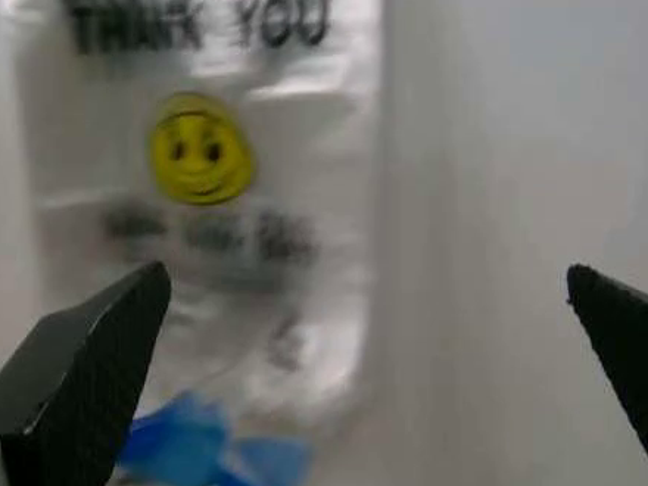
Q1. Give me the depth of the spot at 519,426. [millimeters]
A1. around 431 mm

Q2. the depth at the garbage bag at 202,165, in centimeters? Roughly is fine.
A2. around 41 cm

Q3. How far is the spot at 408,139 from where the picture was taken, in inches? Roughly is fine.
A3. around 16 in

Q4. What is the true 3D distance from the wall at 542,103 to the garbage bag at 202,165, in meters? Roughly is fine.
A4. around 0.28 m

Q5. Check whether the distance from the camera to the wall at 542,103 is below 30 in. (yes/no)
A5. yes

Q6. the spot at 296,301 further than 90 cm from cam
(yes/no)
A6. no

